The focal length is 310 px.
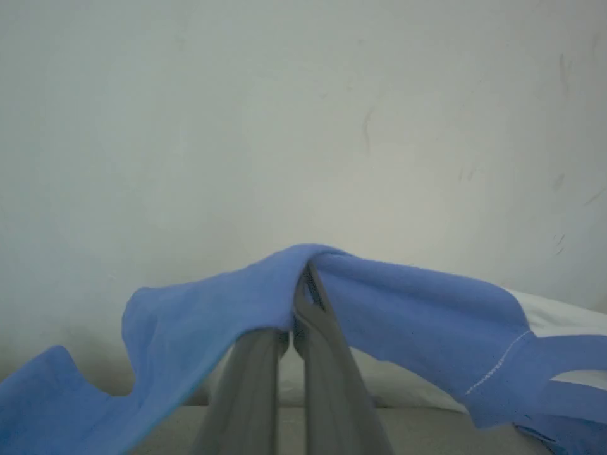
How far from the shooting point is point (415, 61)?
0.673 feet

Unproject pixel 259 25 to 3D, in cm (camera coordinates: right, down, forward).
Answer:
(-2.6, -11.7, 18.1)

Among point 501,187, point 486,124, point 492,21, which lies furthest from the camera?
point 501,187

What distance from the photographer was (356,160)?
0.807 ft

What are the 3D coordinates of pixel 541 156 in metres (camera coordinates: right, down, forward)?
(0.207, -0.062, 0.267)

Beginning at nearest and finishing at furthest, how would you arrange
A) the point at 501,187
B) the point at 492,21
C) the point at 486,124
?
the point at 492,21, the point at 486,124, the point at 501,187

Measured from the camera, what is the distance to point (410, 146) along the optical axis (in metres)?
0.245

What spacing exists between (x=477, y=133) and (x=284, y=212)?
167mm

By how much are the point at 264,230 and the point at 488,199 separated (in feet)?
0.696

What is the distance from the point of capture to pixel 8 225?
240mm

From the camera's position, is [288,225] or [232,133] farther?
[288,225]

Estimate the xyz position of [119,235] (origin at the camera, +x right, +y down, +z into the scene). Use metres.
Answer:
(-0.158, 0.007, 0.262)

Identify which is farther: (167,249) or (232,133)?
(167,249)

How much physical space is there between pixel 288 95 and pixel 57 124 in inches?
5.97

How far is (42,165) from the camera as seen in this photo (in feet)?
0.702

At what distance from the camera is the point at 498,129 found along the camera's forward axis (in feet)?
0.804

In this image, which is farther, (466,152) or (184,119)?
(466,152)

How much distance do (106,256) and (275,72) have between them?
22.3cm

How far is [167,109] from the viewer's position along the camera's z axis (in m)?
0.203

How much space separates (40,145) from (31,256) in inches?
4.78

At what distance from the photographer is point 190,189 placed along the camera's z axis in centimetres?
24.3

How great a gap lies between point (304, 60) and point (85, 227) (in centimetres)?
21.7

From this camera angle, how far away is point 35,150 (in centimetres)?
20.6
